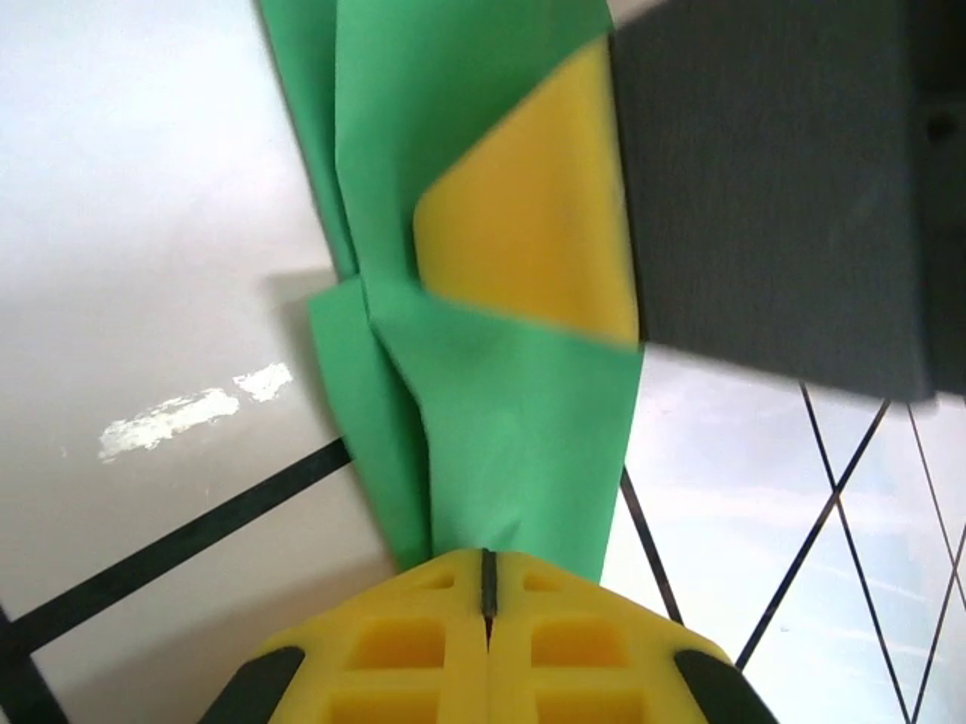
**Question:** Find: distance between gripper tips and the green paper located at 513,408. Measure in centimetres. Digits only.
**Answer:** 3.1

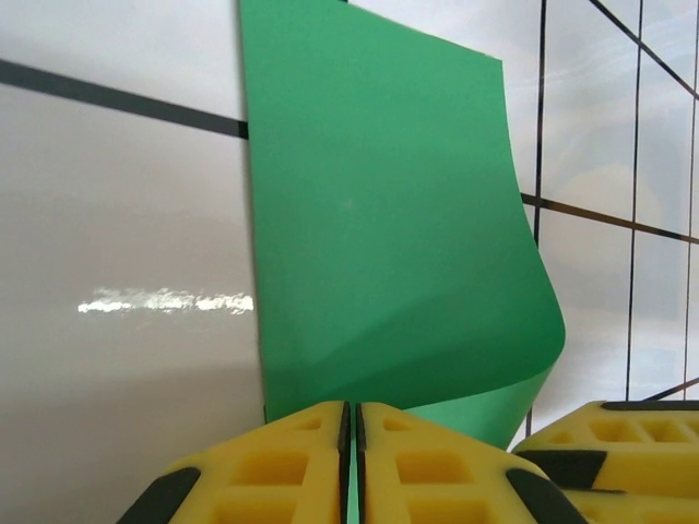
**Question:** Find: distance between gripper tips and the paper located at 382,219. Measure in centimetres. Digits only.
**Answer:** 5.5

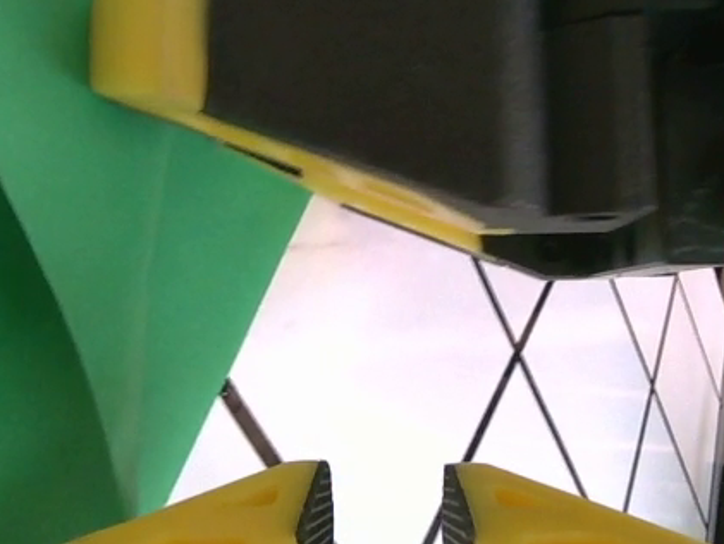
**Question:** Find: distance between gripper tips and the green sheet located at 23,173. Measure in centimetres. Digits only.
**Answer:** 7.0

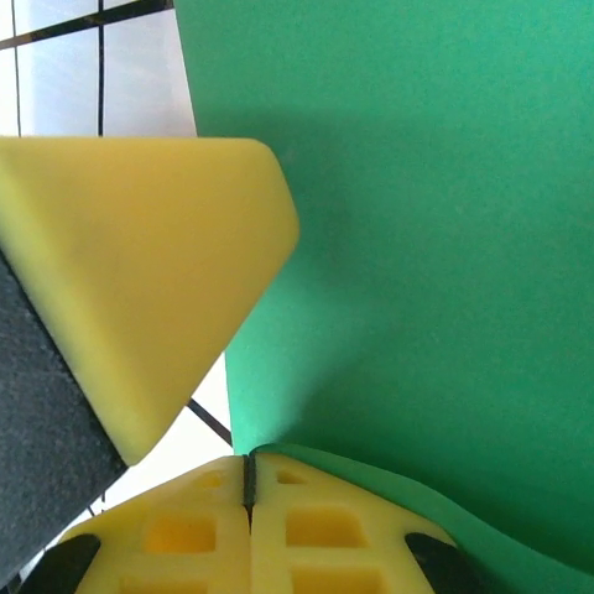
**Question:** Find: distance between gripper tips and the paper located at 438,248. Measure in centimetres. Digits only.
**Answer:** 5.5

